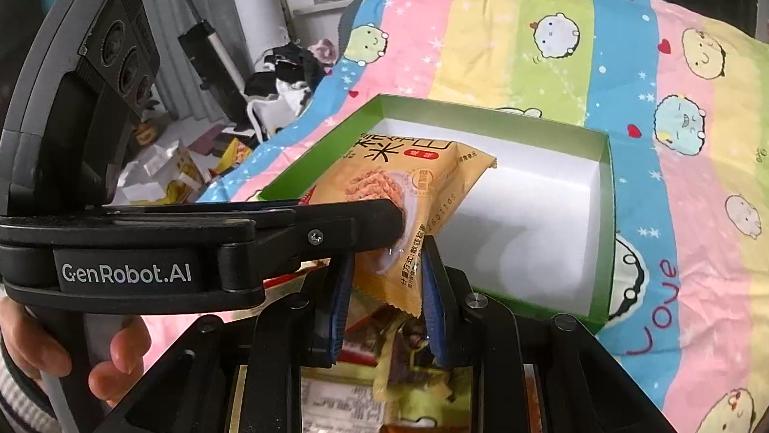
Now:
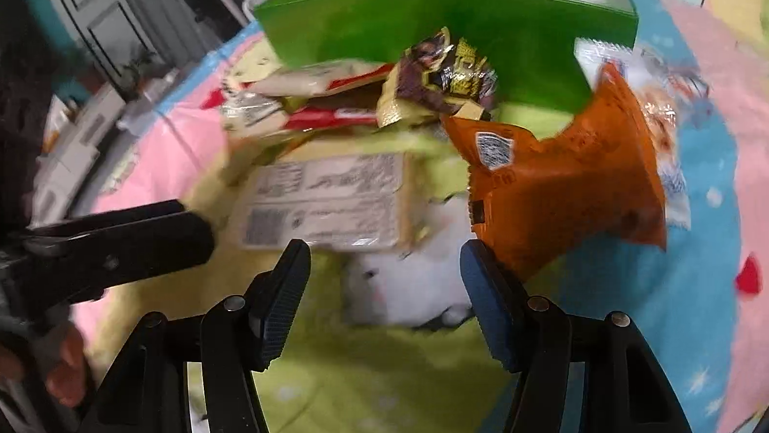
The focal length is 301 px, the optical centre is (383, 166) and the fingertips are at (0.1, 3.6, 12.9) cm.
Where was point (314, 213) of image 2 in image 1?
[318, 426]
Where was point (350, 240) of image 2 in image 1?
out of view
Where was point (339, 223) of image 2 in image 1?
out of view
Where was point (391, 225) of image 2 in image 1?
out of view
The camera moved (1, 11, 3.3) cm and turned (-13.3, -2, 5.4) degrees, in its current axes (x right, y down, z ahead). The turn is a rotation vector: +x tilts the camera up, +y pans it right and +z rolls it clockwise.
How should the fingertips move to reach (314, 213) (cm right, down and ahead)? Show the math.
Match in image 1: (318, 426)
Lens distortion: too large to triangulate
Depth ≈ 13.8 cm
Right of the camera = (x - centre x) · depth / focal length = (314 - 383) · 13.8 / 301 = -3.2 cm
Down from the camera = (y - centre y) · depth / focal length = (213 - 166) · 13.8 / 301 = 2.2 cm
Offset = (right, down, depth) - fingertips = (-3.2, 2.2, 13.8) - (0.1, 3.6, 12.9) = (-3.3, -1.4, 0.9) cm
Between the fingers? maybe
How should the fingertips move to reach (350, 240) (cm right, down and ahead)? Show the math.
Match in image 1: out of view, so can't triangulate
Depth ≈ 12.4 cm
Right of the camera = (x - centre x) · depth / focal length = (350 - 383) · 12.4 / 301 = -1.4 cm
Down from the camera = (y - centre y) · depth / focal length = (240 - 166) · 12.4 / 301 = 3.0 cm
Offset = (right, down, depth) - fingertips = (-1.4, 3.0, 12.4) - (0.1, 3.6, 12.9) = (-1.5, -0.6, -0.5) cm
Between the fingers? yes
